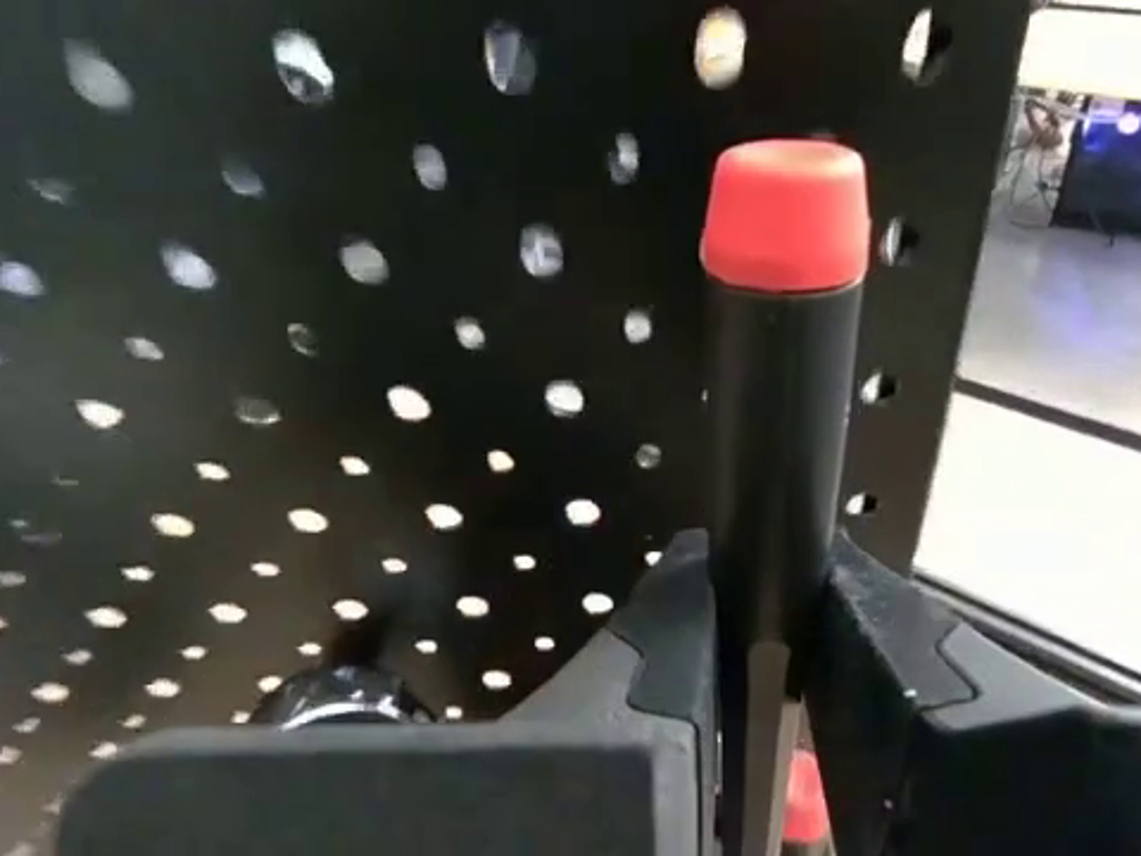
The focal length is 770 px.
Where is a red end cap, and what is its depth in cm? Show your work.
Location: (788, 217)
Edge pixels: (707, 216), (868, 216)
Apparent span = 868 - 707 = 161 px
Actual span: about 1.5 cm
Distance = focal length * actual span / apparent span = 770 * 1.5 / 161 = 7.2 cm
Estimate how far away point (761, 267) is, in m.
0.068
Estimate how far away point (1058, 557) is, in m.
1.630
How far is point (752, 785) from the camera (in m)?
0.097
